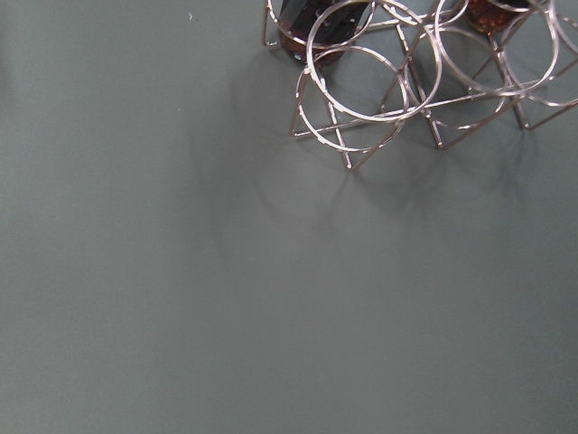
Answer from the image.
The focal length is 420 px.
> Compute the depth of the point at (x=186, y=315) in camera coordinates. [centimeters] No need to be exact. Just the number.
34
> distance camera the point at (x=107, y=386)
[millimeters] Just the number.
322
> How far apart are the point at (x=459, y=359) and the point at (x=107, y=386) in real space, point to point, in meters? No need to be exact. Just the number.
0.28
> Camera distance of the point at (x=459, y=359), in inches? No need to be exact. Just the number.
14
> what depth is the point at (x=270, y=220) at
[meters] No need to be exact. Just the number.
0.36
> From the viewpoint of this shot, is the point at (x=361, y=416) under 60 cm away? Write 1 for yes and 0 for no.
1
